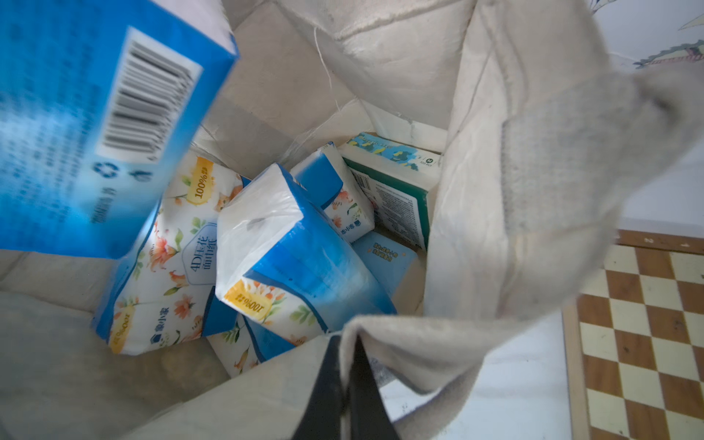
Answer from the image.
distance camera pixel (77, 132)
(in centimetres)
The depth is 7.8 centimeters.
Estimate the distance between the camera and pixel (171, 314). (in centimetres)
Its depth is about 18.9 centimeters.
Between pixel (69, 162) and pixel (77, 132), how far is it, in centimetres?
I get 1.3 centimeters.
From the camera, how far is pixel (266, 199), in centimetres?
Pixel (266, 199) sits about 15.7 centimeters away.
Guess how far pixel (337, 357) is from the lens. (in centimetres)
It's 7.9 centimeters away.
Based on this photo, what's the distance between pixel (544, 413) and pixel (171, 314), in centimetres?
Close to 35.0 centimeters.
What's the distance from my viewpoint to pixel (544, 413), in centimetres?
24.0 centimeters from the camera.
